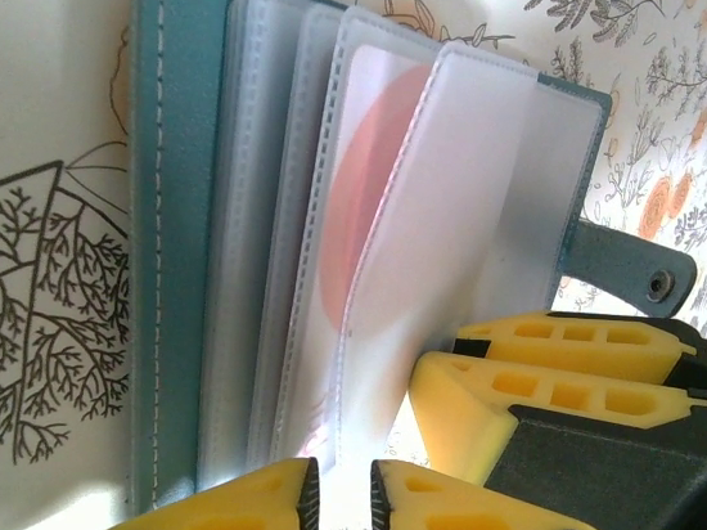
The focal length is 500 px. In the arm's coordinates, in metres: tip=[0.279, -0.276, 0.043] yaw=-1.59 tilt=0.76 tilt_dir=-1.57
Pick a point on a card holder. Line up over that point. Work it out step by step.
Card holder: pixel (322, 21)
Spot straight below the gripper: (285, 434)
Gap right in the picture ~ 0.012 m
Gap up in the picture ~ 0.077 m
Picture right, in the arm's axes = (cos(yaw), sin(yaw)) = (cos(-1.59), sin(-1.59)) = (-0.019, -1.000)
Picture up, in the arm's axes = (-sin(yaw), cos(yaw)) = (1.000, -0.019)
Move = gap right * picture right + gap up * picture up = 0.012 * (-0.019, -1.000) + 0.077 * (1.000, -0.019) = (0.077, -0.013) m
New position = tip + move = (0.279, -0.276) + (0.077, -0.013) = (0.356, -0.289) m
Length of the move = sqrt(0.077**2 + (-0.013)**2) = 0.078 m
Lined up to begin with (within 0.02 m)? 0.078 >= 0.02, so no
